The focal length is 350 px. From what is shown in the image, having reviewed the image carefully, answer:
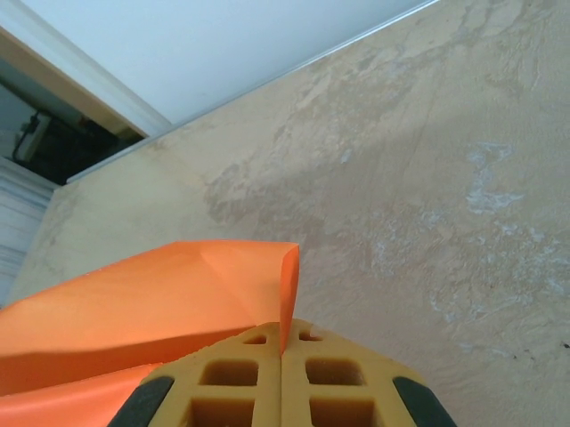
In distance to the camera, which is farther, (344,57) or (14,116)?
(14,116)

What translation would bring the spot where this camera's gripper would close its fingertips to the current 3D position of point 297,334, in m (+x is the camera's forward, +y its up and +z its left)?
(-0.011, 0.005, -0.003)

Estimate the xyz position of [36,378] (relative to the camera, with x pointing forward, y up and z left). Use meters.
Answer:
(0.140, -0.067, 0.099)

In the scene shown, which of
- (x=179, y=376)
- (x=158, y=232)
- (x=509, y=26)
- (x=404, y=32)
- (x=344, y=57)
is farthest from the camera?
(x=158, y=232)

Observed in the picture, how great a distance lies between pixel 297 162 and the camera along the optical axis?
351 millimetres

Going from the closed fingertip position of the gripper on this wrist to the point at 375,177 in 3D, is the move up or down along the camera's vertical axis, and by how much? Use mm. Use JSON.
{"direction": "up", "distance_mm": 62}

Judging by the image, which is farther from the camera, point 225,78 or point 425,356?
point 225,78

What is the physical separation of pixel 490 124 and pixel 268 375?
26.3cm

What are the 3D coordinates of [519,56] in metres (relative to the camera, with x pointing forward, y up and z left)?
(0.267, 0.119, -0.182)

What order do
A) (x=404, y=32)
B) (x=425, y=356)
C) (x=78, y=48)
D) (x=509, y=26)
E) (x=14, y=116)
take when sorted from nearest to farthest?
(x=425, y=356), (x=509, y=26), (x=404, y=32), (x=78, y=48), (x=14, y=116)

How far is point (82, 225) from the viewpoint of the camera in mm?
561

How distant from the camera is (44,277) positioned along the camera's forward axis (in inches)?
21.66

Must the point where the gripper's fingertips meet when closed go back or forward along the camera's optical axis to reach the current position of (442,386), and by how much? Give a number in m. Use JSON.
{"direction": "forward", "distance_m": 0.106}

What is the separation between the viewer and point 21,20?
46.4cm

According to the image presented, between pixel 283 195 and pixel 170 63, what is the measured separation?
31.6cm

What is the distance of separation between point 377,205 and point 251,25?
12.41 inches

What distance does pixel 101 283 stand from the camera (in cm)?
13.3

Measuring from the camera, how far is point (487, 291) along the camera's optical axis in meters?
0.209

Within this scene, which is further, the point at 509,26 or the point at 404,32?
the point at 404,32

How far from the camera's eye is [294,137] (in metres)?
0.370

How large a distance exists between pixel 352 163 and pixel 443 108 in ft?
0.281

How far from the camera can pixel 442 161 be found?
0.865 ft

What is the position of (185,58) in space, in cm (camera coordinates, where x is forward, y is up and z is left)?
(50.4, 22.1, 14.0)

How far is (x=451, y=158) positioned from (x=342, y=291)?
5.04 inches

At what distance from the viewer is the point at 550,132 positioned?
0.753ft

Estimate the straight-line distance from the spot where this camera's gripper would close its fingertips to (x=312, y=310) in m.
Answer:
0.180

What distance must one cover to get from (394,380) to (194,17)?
49.3 centimetres
